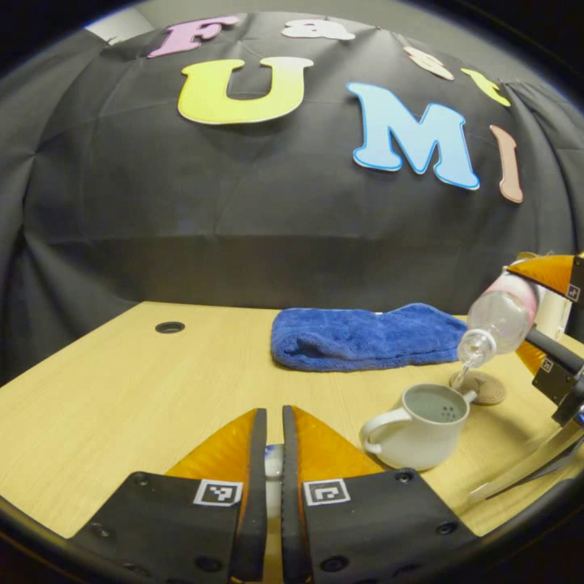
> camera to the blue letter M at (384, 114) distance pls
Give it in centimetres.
~45.4cm
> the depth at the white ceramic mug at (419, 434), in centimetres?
~14.4cm
